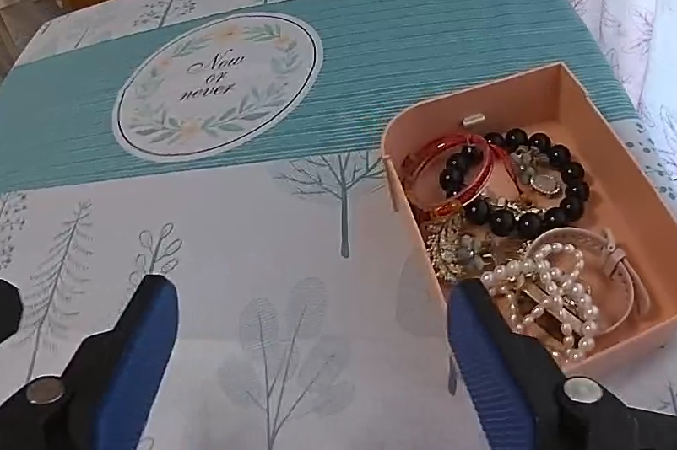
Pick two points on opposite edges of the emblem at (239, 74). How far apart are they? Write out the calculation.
Actual span ~ 20.7 cm
Opposite edges: (118, 142), (315, 32)
Span in the image = sqrt((315 - 118)**2 + (142 - 32)**2) = 226 px
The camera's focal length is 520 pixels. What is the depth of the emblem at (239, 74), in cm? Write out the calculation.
Depth = focal length * actual span / span in the image = 520 * 20.7 / 226 = 47.6 cm
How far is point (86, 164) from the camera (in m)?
0.430
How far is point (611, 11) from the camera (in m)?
0.564
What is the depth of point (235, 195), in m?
0.359
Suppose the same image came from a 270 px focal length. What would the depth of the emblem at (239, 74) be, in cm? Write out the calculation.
Depth = focal length * actual span / span in the image = 270 * 20.7 / 226 = 24.7 cm
